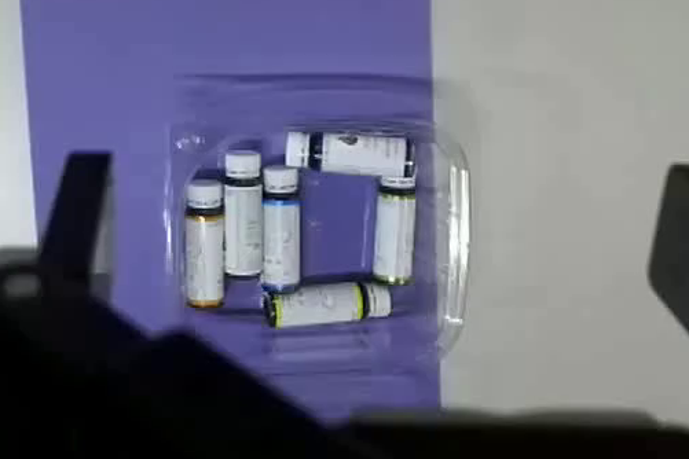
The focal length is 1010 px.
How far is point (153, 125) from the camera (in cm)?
62.9
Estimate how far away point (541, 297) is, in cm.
68.5
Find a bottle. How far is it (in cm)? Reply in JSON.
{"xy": [278, 177], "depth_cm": 62.3}
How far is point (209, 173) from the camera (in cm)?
63.5
